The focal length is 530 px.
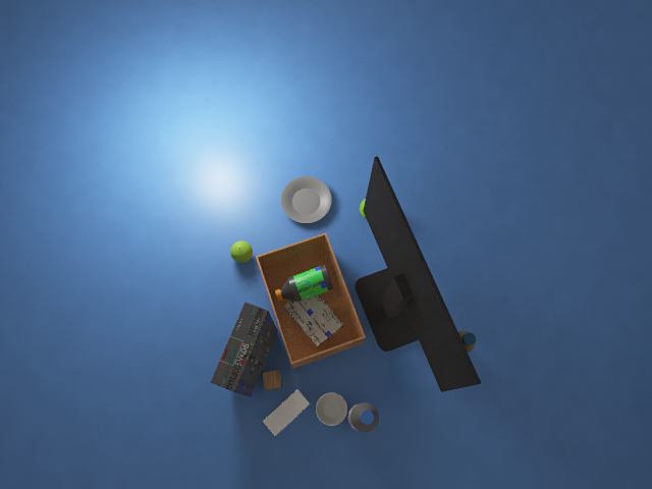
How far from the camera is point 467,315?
4.921ft

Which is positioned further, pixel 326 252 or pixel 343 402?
pixel 326 252

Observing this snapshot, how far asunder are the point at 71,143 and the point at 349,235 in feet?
2.989

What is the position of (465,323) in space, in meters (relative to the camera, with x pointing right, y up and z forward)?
(0.390, -0.222, 1.493)

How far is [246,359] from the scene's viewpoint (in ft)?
3.814

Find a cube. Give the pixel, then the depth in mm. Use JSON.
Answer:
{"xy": [272, 380], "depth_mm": 1395}

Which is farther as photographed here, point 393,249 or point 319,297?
point 319,297

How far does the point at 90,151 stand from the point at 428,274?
1151 mm

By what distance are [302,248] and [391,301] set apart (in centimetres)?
29.5

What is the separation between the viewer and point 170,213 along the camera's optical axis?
1583mm

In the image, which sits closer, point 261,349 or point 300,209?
point 261,349

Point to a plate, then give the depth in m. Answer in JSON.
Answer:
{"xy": [306, 200], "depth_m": 1.598}

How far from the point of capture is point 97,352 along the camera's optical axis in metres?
1.454

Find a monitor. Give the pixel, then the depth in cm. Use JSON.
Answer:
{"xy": [409, 292], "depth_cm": 123.1}

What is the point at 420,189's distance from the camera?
1.618m

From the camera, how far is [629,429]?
1411 mm

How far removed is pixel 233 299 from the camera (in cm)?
150.6

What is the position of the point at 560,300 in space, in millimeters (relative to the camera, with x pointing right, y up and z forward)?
(670, -158, 1517)

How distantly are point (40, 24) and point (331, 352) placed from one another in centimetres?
146.4

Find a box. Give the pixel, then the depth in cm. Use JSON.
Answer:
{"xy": [246, 350], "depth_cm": 116.8}

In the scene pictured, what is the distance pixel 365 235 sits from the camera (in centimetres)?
157.0
